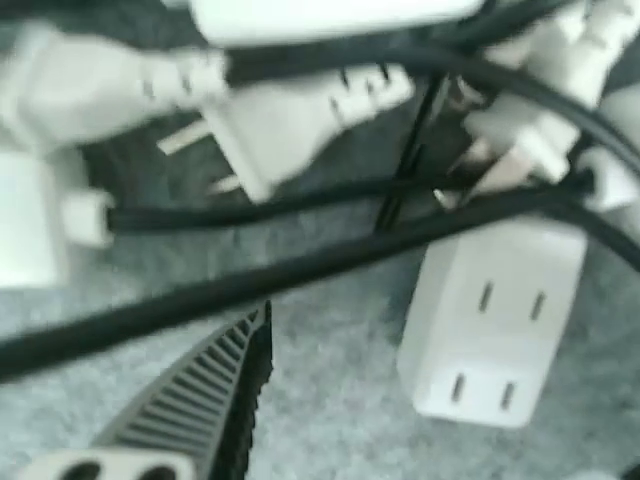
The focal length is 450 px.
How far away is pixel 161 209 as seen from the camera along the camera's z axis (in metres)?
0.10

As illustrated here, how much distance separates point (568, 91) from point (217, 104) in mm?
71

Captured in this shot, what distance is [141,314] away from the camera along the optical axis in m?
0.06

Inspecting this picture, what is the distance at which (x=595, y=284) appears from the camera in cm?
12.2

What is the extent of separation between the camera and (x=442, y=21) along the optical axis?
9.4 centimetres

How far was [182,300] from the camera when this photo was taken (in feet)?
0.21

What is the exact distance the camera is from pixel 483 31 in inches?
3.63

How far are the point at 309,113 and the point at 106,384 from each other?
3.92 inches

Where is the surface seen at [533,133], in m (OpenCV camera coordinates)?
(0.042, -0.021, 0.088)

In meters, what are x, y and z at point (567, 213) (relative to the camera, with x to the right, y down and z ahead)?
(0.054, -0.006, 0.098)

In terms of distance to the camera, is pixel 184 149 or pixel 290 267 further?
pixel 184 149

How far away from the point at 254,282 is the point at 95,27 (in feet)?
0.23

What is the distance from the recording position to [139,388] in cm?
13.5

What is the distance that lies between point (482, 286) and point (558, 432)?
76 millimetres

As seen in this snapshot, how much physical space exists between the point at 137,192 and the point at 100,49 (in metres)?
0.03

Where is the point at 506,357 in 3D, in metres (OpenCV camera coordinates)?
(0.044, 0.027, 0.105)

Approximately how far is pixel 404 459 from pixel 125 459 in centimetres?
10.2

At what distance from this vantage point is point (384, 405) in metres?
0.14

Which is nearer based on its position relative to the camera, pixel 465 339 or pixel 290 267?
pixel 290 267

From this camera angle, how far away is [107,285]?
12.1cm

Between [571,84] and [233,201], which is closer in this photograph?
[571,84]
